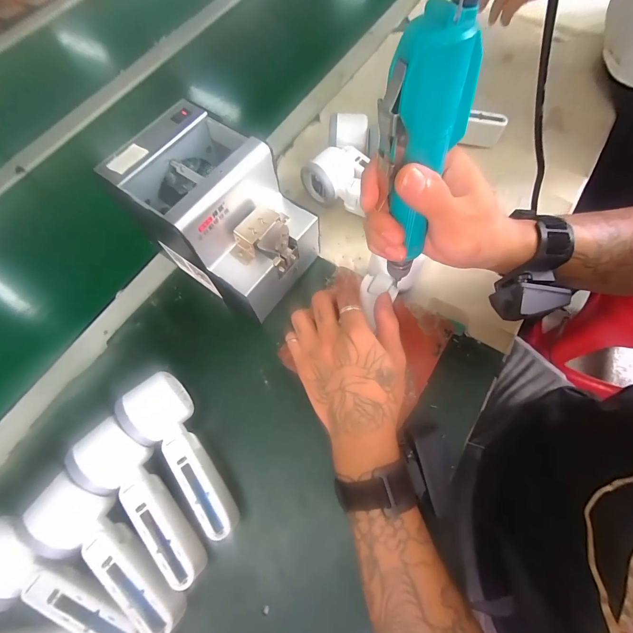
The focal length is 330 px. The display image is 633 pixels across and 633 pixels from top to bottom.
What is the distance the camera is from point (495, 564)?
354mm

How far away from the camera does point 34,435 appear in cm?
34.7

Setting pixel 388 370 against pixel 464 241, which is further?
pixel 388 370

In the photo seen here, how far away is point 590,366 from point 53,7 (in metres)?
1.755

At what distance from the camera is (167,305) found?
405 mm

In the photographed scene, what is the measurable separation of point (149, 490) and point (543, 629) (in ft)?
1.290

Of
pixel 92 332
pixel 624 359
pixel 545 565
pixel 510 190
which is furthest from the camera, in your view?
pixel 624 359

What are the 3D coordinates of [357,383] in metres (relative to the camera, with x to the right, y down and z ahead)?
(0.035, 0.057, 0.277)

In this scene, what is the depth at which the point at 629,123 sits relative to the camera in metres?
0.471

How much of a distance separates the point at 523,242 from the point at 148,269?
42.3cm

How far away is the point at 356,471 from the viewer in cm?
26.6

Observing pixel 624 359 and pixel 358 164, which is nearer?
pixel 358 164

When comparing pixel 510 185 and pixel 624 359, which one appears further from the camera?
pixel 624 359

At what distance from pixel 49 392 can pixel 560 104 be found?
799 millimetres

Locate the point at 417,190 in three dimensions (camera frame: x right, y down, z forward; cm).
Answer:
(6.2, -7.7, 19.8)

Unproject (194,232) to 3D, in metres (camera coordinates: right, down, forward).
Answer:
(-0.111, -0.076, 0.295)

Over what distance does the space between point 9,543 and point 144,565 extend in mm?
116

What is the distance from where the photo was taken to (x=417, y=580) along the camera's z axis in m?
0.234

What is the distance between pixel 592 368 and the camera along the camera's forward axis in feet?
3.401

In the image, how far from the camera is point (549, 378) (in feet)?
1.554

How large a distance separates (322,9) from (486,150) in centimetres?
101.5

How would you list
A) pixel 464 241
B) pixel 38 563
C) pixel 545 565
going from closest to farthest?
pixel 464 241 < pixel 38 563 < pixel 545 565

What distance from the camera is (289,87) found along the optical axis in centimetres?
130.6
